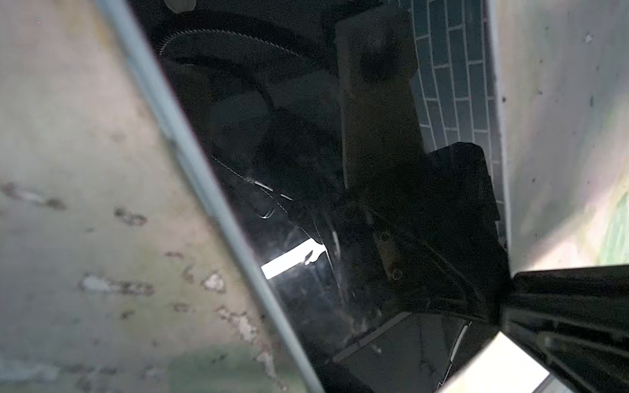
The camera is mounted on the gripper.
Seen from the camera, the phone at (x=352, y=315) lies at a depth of nine centimetres.
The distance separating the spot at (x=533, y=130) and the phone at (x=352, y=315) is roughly nine centimetres.
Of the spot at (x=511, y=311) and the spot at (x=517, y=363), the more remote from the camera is the spot at (x=517, y=363).
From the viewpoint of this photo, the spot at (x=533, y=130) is eleven centimetres away.
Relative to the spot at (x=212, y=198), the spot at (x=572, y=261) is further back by eight centimetres.
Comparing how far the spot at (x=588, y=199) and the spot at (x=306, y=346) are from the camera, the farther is the spot at (x=588, y=199).
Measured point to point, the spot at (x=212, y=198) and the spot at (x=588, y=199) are sixteen centimetres apart.
